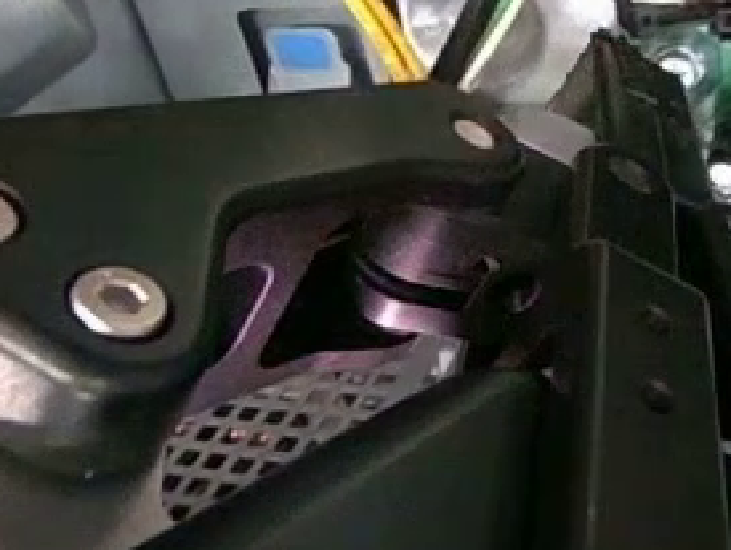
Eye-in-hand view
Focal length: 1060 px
Query: How far from the camera would you say the point at (572,309) is, in inches?
Result: 3.7
Query: What's the depth of the point at (288,126) in this frame, in inches?
Result: 4.0
Query: Who's closer to the camera, the point at (381,243) or the point at (184,187)?
Result: point at (184,187)
Query: I'd like to know how much farther the point at (304,413) is than the point at (527,397) from where the camera is. Measure in inches.
Result: 2.3
Query: What's the distance from my viewpoint to the point at (81,453), in inches?
Result: 3.0
Query: If you stretched a string from the point at (81,453) straight to the point at (572,309), how long would it be, in inches?
Result: 1.7
